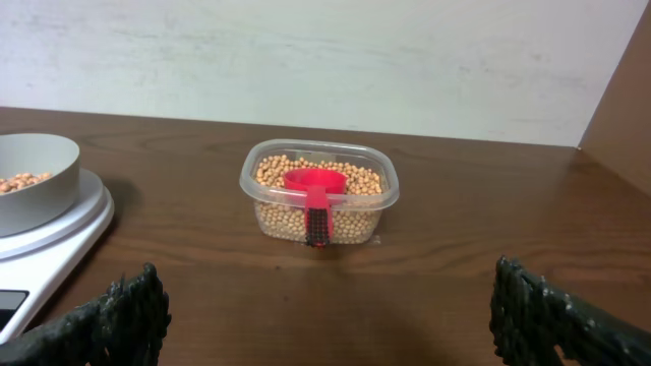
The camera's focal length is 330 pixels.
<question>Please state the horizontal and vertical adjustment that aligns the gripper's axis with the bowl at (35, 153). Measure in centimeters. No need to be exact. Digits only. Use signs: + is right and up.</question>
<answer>-29, -4</answer>
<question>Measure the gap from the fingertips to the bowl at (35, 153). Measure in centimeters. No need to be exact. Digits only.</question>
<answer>38</answer>
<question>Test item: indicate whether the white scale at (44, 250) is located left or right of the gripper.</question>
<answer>left</answer>
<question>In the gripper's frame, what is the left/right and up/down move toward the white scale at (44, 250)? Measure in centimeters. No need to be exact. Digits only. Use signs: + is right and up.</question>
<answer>-24, -10</answer>
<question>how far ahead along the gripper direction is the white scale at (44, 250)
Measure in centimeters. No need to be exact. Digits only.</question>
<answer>16</answer>
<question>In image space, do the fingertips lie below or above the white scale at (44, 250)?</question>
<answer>below</answer>
